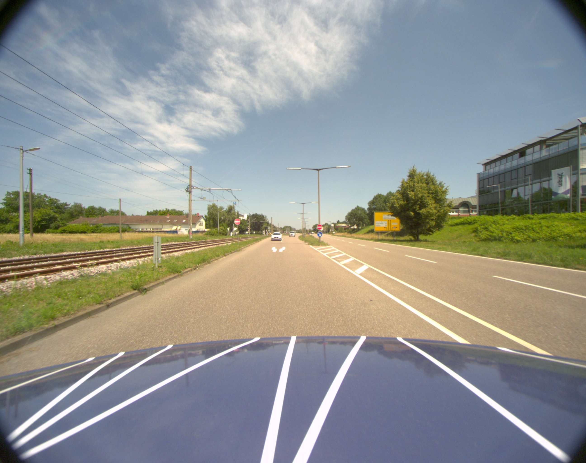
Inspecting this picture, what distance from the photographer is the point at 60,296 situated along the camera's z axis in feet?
15.5

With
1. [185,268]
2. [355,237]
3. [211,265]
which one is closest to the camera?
[185,268]

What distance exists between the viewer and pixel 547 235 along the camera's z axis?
18.2 m

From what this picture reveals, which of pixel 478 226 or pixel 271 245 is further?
pixel 478 226

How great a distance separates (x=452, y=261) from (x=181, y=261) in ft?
45.6

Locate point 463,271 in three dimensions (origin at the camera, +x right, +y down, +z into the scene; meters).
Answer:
(6.71, 1.49, 8.13)

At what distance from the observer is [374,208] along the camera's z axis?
61443 millimetres

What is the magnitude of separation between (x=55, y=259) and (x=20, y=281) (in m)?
6.89

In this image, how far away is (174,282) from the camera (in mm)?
7114

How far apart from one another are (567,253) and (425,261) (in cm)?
806

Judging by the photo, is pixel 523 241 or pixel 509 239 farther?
pixel 509 239

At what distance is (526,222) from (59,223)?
10201cm

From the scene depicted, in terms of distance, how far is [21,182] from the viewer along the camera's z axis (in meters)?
16.1

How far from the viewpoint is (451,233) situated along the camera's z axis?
30.5 m

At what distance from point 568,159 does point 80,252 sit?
5519 cm

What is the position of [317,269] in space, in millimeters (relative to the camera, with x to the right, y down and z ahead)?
(1062, 1605, 9320)

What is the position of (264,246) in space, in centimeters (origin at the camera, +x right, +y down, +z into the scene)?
(-345, 143, 2415)

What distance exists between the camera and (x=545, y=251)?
13.3 m

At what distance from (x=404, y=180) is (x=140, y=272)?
3069 cm

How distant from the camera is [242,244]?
23.5 m

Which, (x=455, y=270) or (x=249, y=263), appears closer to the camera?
(x=455, y=270)

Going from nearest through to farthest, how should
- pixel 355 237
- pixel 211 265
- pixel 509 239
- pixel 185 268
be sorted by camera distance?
pixel 185 268
pixel 211 265
pixel 509 239
pixel 355 237

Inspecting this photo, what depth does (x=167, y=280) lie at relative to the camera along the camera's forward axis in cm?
693
